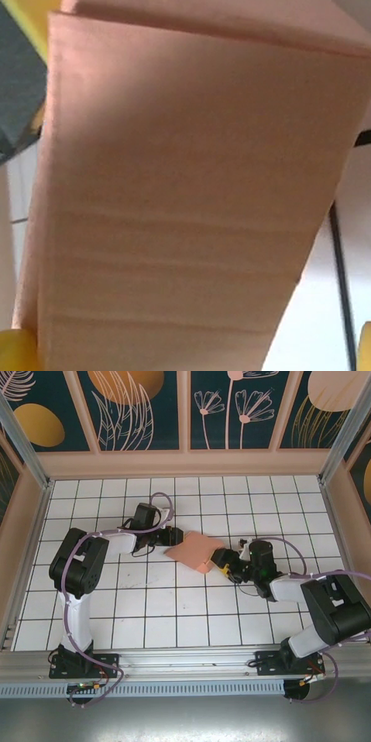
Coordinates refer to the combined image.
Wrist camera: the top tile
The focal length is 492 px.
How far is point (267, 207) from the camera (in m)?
0.074
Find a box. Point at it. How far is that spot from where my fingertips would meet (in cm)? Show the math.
Where the fingertips would meet: pixel (196, 351), depth ≈ 9.3 cm
Box: pixel (186, 153), depth ≈ 6.8 cm
Ahead = object depth - fingertip depth = 6.8 - 9.3 = -2.5 cm
Right of the fingertips ≈ -0.2 cm
Down from the fingertips ≈ -3.7 cm
Total distance = √(ahead² + right² + down²) = √((-2.5)² + (-0.2)² + (-3.7)²) = 4.5 cm
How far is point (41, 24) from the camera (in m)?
0.185
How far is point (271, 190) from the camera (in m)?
0.072
